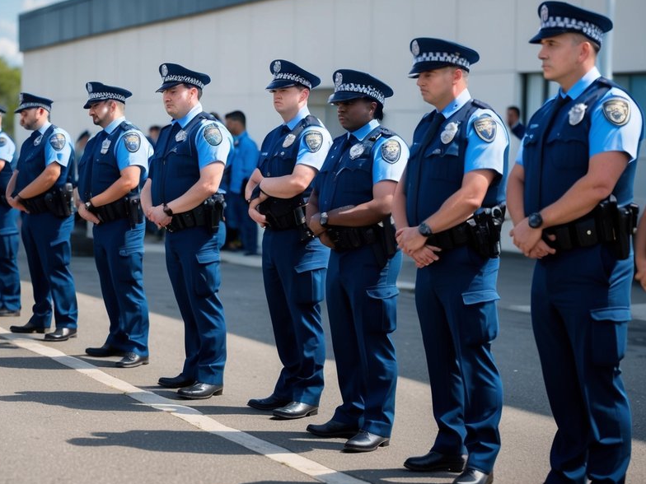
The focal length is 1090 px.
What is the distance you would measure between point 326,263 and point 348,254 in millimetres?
820

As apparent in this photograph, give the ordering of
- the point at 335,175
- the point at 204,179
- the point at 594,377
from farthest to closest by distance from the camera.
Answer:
the point at 204,179 > the point at 335,175 > the point at 594,377

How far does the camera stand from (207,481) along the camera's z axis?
5341 millimetres

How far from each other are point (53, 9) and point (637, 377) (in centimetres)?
3255

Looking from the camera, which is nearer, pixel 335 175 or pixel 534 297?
pixel 534 297

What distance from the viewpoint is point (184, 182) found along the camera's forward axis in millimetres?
7645

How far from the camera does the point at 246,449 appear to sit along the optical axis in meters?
5.99

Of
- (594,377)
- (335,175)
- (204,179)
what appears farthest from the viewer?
(204,179)

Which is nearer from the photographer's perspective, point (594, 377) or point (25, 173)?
point (594, 377)

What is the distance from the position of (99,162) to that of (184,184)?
4.61 ft

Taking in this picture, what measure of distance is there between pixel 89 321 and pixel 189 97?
3.80m

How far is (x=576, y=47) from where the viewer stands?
16.0 ft

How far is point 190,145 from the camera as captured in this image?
764 cm

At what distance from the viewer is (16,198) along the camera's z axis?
9.92m

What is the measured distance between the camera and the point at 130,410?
6.87 m

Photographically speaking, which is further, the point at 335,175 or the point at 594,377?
the point at 335,175

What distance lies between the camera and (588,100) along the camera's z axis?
4.77 metres

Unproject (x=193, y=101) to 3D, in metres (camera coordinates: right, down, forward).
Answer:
(-0.93, -1.00, 7.76)

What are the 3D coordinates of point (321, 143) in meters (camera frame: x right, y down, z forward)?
(-0.01, -0.61, 6.80)

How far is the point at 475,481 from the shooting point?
5259mm

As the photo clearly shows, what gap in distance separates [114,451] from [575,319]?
8.49ft

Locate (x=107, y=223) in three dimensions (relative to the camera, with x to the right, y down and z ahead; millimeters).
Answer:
(-1725, -148, 8683)

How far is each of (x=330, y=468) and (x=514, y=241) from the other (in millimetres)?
1585
